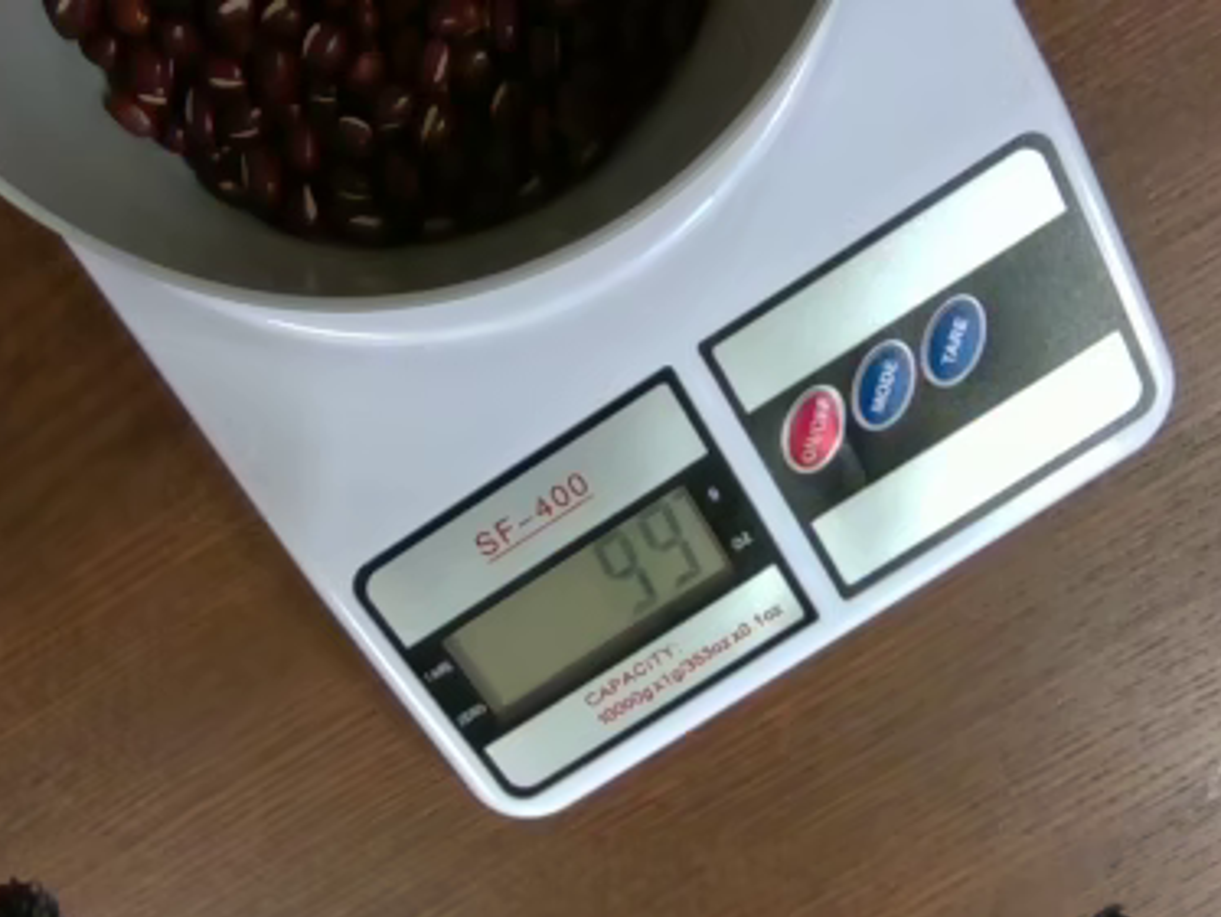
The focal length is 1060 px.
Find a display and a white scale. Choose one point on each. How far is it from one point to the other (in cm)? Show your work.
Display: at (621, 582), depth ≈ 19.5 cm
White scale: at (615, 461), depth ≈ 18.8 cm
Offset across the image ≈ 2.1 cm
Depth offset = 19.5 − 18.8 = 0.7 cm
Total distance = √(offset across the image² + depth offset²) = √(2.1² + 0.7²) = 2.2 cm
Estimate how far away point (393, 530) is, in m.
0.188
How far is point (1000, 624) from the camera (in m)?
0.218
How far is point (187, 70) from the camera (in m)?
0.149
